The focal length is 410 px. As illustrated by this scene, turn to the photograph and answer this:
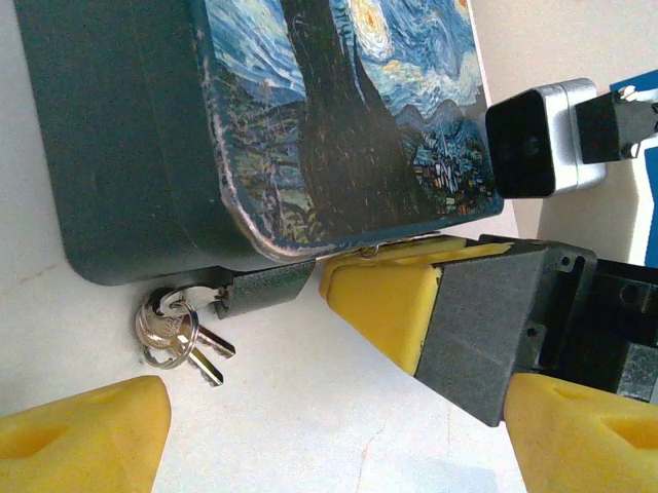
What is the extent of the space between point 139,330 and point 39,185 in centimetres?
4.9

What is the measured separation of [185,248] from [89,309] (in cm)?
5.8

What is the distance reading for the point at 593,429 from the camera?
0.214 ft

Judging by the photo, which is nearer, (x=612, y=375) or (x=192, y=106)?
(x=192, y=106)

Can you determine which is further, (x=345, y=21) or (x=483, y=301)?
(x=483, y=301)

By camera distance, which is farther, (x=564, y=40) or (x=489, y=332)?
(x=564, y=40)

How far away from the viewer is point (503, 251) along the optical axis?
0.439ft

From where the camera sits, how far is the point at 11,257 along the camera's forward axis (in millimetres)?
101

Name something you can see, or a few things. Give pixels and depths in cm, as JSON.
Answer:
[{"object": "desk", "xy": [308, 431], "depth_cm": 17.2}]

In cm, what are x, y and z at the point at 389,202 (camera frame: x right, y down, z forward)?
(1.5, -1.1, 10.2)

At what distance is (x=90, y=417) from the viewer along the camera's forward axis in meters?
0.071

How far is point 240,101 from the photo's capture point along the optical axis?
2.66 inches

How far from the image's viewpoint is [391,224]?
0.334 feet

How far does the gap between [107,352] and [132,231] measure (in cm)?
5.0

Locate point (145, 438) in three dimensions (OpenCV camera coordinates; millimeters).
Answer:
(-39, 41, 85)

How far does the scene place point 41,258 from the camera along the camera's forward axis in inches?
4.16

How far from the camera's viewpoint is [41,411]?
0.244 ft

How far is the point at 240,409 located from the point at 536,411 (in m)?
0.103
